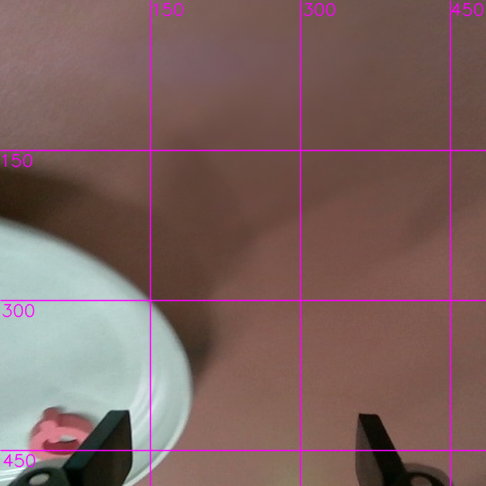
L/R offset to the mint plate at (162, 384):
left by 46 millimetres
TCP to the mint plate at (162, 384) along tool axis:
58 millimetres
